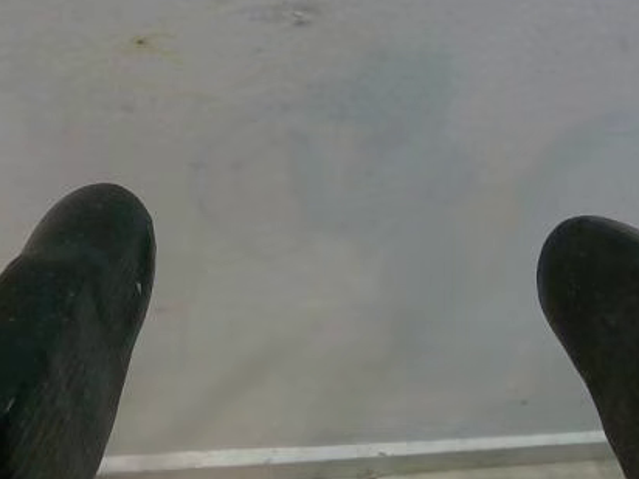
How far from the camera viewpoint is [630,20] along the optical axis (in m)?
0.329

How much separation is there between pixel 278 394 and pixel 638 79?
0.438 meters

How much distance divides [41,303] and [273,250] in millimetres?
377

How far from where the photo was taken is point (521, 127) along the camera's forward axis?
38.1cm

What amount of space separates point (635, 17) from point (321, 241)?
0.235 metres

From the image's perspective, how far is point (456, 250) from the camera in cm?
47.7

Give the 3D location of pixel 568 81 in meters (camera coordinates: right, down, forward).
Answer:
(0.142, -0.090, 0.356)

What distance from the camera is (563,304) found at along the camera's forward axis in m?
0.099

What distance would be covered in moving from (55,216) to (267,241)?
13.62 inches

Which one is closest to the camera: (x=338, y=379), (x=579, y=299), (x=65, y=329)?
(x=65, y=329)

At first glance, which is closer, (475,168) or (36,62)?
(36,62)

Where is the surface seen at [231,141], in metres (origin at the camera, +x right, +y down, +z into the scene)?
(-0.050, -0.056, 0.355)

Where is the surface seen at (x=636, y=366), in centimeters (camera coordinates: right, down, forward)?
(4.0, 1.6, 8.1)

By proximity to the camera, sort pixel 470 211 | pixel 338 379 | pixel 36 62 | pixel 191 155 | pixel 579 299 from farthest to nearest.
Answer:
pixel 338 379
pixel 470 211
pixel 191 155
pixel 36 62
pixel 579 299

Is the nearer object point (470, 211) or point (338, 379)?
point (470, 211)

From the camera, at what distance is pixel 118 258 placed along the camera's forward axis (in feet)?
0.277

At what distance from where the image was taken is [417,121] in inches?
14.31

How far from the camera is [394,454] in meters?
0.839

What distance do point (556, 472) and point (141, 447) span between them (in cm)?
61.8

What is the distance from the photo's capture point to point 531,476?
954 millimetres

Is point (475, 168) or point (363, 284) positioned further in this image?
point (363, 284)

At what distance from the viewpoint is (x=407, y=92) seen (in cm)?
34.5
